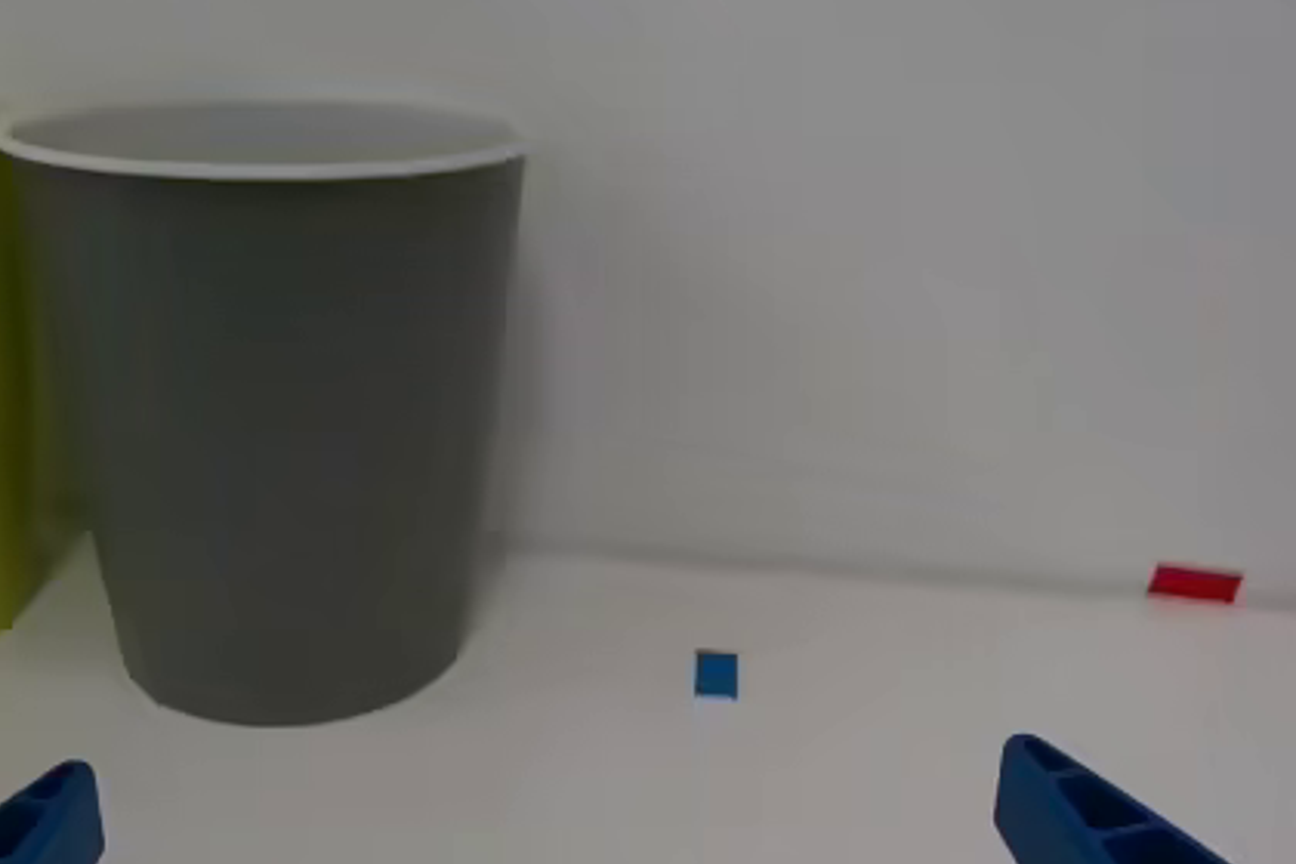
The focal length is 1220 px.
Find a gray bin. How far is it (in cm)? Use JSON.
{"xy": [279, 402], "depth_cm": 43.0}
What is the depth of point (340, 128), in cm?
56.6
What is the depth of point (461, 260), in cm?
44.3
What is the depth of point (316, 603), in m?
0.475
